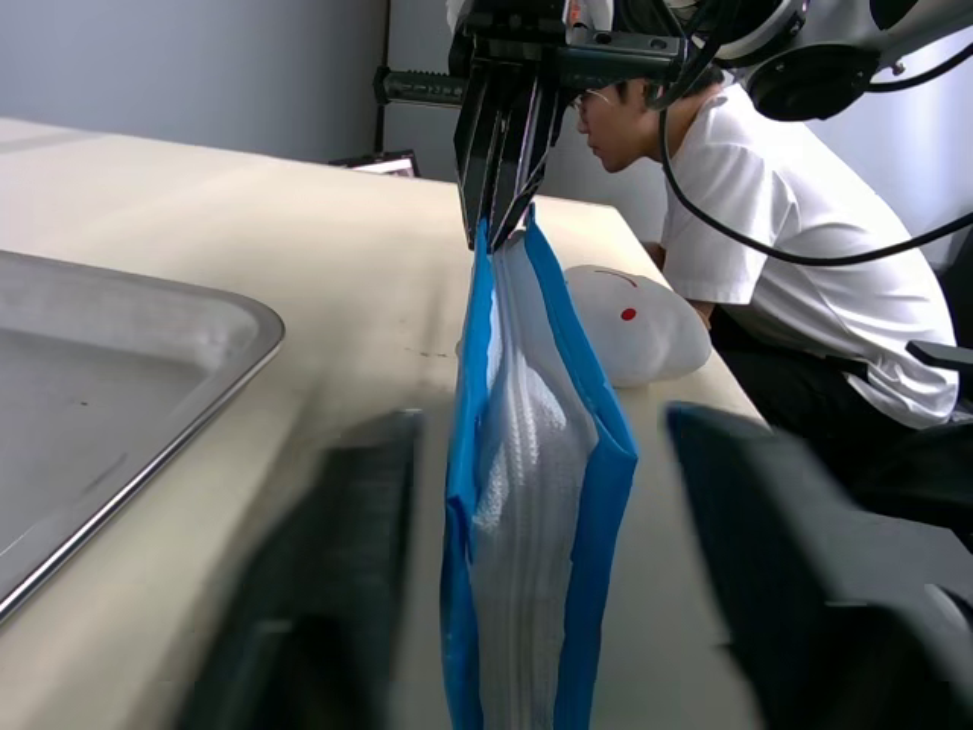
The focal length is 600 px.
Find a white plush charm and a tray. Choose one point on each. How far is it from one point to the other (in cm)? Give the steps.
White plush charm: pixel (646, 335), depth ≈ 26.2 cm
Tray: pixel (119, 364), depth ≈ 24.0 cm
Difference in the image plane ≈ 21.9 cm
Depth difference = 26.2 − 24.0 = 2.2 cm
Straight-line distance = √(difference in the image plane² + depth difference²) = √(21.9² + 2.2²) = 22.0 cm
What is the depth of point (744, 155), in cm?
81.8
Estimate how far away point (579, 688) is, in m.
0.09
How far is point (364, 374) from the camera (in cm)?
25.6
